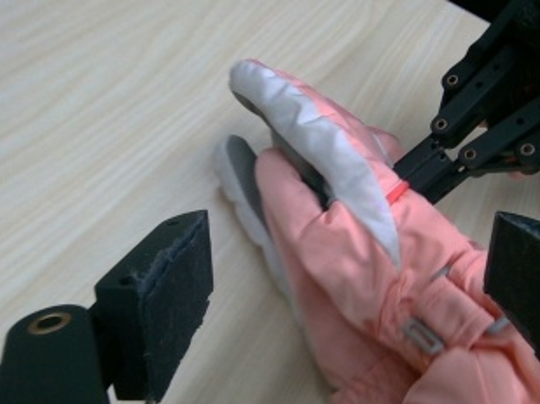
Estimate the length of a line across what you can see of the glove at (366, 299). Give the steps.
True size: about 8.5 cm
Edges: (312, 351), (450, 222)
Size in the image = sqrt((450 - 312)^2 + (351 - 222)^2) = 189 px
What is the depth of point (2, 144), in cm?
20.8
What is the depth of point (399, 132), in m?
0.278
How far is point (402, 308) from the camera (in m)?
0.149
